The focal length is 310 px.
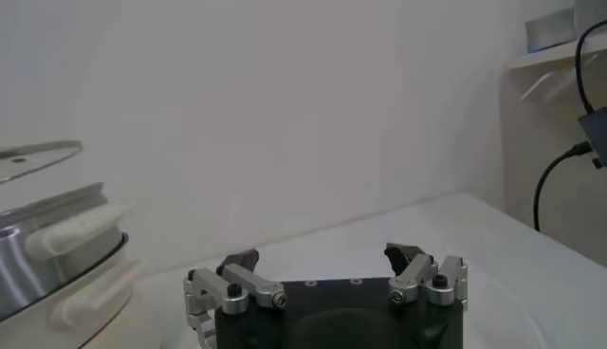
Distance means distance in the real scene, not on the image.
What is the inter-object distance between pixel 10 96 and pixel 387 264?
73.6 cm

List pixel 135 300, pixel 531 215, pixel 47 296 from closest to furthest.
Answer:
pixel 47 296 → pixel 135 300 → pixel 531 215

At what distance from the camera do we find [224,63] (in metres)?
0.553

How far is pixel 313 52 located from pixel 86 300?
0.471 metres

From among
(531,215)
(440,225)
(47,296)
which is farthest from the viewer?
(531,215)

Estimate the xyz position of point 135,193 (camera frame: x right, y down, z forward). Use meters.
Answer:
(-0.345, 0.027, 0.627)

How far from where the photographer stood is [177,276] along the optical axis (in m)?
0.615

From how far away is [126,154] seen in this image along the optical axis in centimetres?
60.5

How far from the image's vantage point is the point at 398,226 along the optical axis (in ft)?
1.791

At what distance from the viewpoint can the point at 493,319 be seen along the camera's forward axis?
27.4 centimetres

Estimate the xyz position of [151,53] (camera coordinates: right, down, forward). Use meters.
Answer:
(-0.277, -0.227, 0.554)

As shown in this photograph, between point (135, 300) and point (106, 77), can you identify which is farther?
point (106, 77)

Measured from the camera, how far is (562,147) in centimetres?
55.7

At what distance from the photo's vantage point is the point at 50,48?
557mm

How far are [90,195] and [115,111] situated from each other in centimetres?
31.7

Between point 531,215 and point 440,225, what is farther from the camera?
point 531,215

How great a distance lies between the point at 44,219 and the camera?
10.75 inches

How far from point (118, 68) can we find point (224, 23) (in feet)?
0.702

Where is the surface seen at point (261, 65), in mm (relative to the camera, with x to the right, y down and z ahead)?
(-79, -202, 551)

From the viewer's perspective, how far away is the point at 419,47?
53.3 centimetres

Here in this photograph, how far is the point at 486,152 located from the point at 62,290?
650 millimetres

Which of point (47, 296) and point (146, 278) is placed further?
point (146, 278)

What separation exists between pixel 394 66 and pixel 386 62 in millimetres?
16
